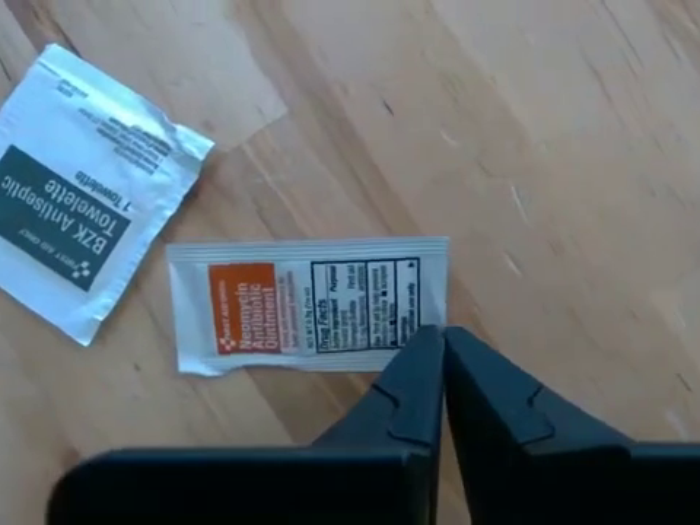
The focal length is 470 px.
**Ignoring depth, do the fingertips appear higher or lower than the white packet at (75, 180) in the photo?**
In the photo, the fingertips appear lower than the white packet at (75, 180).

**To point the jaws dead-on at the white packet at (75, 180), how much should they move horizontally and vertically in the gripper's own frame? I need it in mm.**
You'd move 88mm to the left and 36mm up.

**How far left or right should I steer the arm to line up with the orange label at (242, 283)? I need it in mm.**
47mm to the left or so.

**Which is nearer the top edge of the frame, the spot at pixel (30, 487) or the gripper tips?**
The gripper tips are nearer the top of the frame than the spot at pixel (30, 487).

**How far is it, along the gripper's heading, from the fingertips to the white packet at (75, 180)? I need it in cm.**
Around 1.4cm to go.

